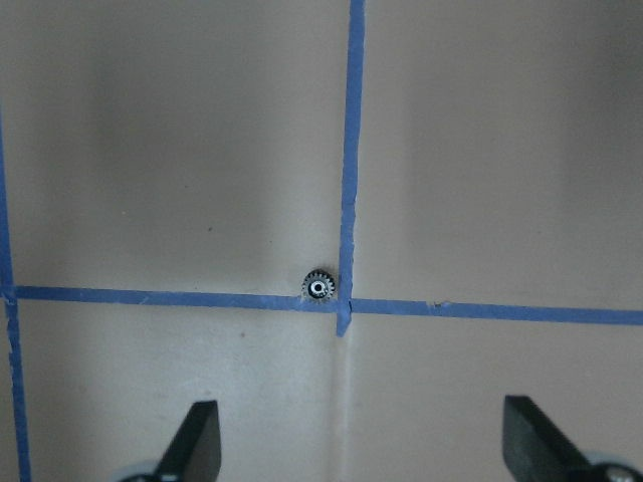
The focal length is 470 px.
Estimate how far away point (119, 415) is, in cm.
34.5
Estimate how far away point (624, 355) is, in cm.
30.9
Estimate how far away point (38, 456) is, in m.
0.356
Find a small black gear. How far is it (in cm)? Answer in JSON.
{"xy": [317, 288], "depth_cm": 31.6}
